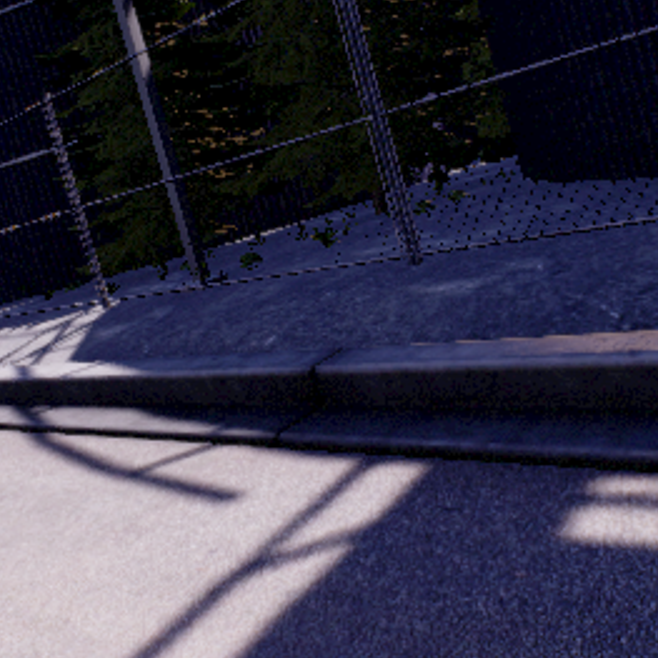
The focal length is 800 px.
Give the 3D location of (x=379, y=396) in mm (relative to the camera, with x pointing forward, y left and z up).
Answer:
(4231, -229, -324)

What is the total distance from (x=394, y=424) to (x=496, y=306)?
2.08 metres

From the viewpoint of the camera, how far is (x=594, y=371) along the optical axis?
3.50 meters

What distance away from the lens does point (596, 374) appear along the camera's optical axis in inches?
138

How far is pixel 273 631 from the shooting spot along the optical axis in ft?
8.61

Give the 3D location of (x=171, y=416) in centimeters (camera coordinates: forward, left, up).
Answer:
(503, 101, -53)

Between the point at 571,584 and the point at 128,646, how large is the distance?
1.41 metres

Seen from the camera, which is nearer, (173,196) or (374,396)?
(374,396)

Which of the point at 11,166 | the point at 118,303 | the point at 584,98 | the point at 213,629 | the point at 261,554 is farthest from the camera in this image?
the point at 11,166

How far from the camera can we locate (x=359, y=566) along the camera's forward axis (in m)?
2.89

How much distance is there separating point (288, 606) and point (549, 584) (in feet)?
2.66

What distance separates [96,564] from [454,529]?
1489mm

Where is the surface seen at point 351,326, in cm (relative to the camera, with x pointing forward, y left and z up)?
(649, -14, 5)

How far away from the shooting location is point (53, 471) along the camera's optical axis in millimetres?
4768

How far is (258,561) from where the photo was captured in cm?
309

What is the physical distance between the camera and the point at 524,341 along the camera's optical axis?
155 inches

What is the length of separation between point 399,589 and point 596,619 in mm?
604

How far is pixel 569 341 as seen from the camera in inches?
148

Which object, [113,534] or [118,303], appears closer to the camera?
[113,534]

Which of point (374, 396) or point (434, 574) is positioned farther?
point (374, 396)

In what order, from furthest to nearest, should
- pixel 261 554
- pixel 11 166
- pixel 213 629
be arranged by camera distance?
pixel 11 166 → pixel 261 554 → pixel 213 629

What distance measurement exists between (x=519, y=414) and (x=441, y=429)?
1.10 ft

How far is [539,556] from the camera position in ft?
8.88
